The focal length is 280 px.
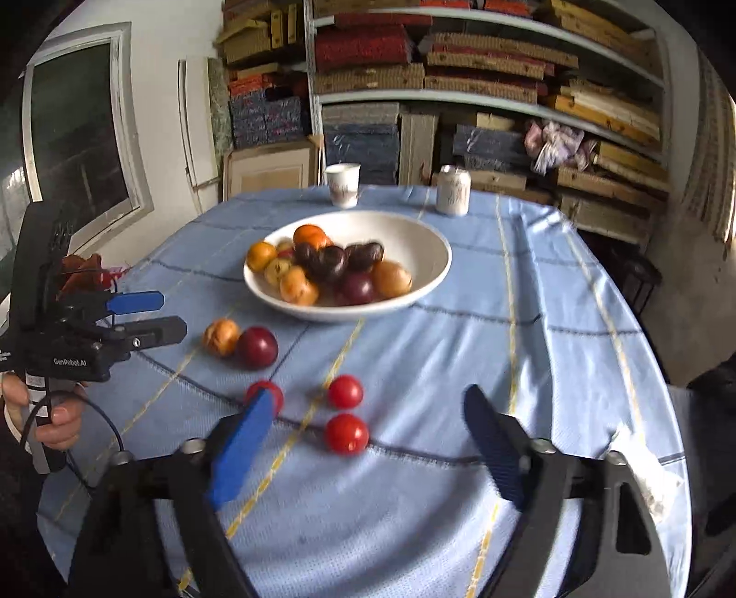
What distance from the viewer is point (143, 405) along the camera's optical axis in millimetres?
206

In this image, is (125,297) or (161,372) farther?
(161,372)

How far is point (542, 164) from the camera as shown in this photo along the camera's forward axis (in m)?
0.941

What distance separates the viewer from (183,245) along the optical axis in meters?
0.475

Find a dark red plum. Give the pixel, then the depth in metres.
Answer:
(256, 346), 0.228 metres

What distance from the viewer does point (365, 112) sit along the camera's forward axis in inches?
44.78

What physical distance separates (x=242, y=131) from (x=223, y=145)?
0.146m

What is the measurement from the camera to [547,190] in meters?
1.103

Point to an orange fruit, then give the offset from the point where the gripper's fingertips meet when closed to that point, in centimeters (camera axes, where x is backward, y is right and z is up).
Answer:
(222, 337), offset (-11.3, -14.0, 1.4)

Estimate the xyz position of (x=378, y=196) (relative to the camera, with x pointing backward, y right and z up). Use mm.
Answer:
(-607, 19, 266)

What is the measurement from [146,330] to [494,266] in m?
0.398

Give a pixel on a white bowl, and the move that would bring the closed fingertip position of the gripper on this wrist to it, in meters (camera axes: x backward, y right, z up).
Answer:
(439, 262), offset (-0.194, 0.082, 0.096)

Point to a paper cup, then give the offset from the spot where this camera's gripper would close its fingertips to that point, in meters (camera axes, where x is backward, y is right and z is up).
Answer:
(343, 184), offset (-0.399, -0.054, 0.296)

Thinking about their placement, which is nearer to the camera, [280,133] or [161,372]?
[161,372]

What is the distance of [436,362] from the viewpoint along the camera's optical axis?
0.246 m

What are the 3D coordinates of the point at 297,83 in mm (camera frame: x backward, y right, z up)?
(-1218, -423, 1353)

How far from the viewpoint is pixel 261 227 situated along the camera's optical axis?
1.671 ft

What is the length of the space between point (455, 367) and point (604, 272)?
32.2 cm

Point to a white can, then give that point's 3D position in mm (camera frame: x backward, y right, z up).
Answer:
(453, 190), at (-471, 154, 227)

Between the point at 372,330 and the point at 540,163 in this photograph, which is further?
the point at 540,163

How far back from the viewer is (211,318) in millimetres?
305

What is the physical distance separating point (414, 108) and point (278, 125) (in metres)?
0.753
